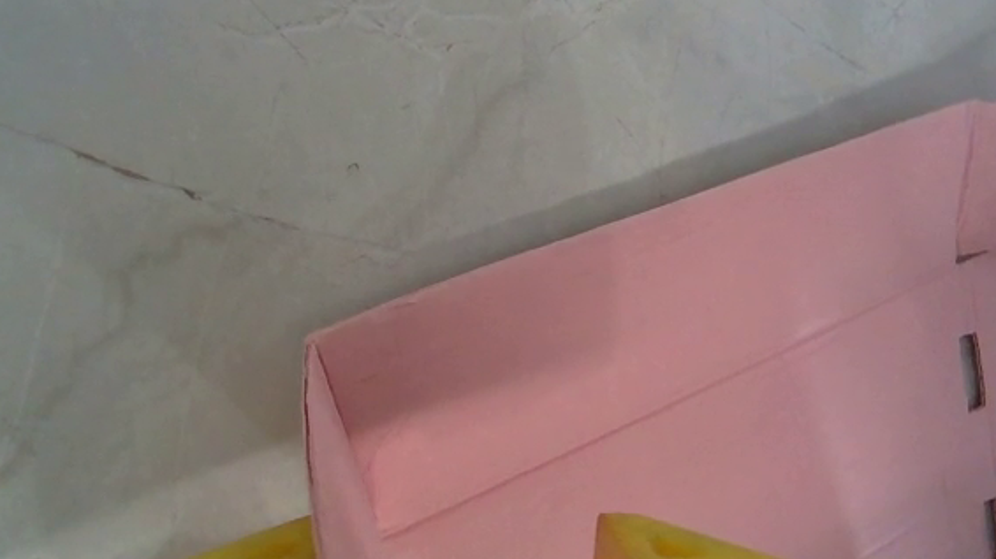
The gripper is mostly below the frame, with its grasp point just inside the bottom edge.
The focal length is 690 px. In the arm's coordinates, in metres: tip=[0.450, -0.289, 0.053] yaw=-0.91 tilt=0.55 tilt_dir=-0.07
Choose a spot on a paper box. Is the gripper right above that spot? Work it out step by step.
Paper box: pixel (706, 396)
Going straight down, the gripper lands at: (410, 487)
Offset right in the picture ~ 0.061 m
Offset up in the picture ~ 0.011 m
Picture right, in the arm's axes = (cos(yaw), sin(yaw)) = (cos(-0.91), sin(-0.91)) = (0.614, -0.790)
Picture up, in the arm's axes = (-sin(yaw), cos(yaw)) = (0.790, 0.614)
Move = offset right * picture right + offset up * picture up = 0.061 * (0.614, -0.790) + 0.011 * (0.790, 0.614) = (0.046, -0.041) m
Goal = tip + move = (0.450, -0.289) + (0.046, -0.041) = (0.496, -0.330) m
Distance to move = sqrt(0.046**2 + (-0.041)**2) = 0.062 m
Lined up (within 0.02 m)? 0.062 >= 0.02, so no
